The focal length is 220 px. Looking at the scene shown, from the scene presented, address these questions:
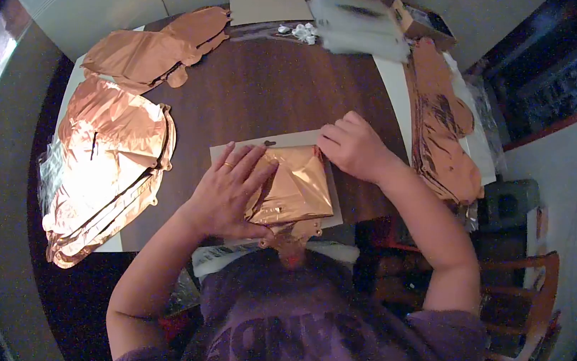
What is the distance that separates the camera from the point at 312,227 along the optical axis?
339 millimetres

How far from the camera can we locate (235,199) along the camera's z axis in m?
0.297

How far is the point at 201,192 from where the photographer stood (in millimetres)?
291

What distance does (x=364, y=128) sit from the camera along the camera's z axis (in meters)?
0.301

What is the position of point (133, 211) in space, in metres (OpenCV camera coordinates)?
(-0.275, 0.054, 0.313)

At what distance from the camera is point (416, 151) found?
0.386 m

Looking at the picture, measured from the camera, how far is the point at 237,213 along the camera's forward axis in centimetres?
29.9

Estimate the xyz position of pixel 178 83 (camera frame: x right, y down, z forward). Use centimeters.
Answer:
(-21.9, -19.2, 36.6)

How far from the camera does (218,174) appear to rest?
0.308m

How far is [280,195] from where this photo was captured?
33.4 centimetres

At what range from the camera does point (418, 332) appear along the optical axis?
0.207m

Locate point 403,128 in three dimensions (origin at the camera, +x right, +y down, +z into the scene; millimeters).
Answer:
(233, -105, 391)
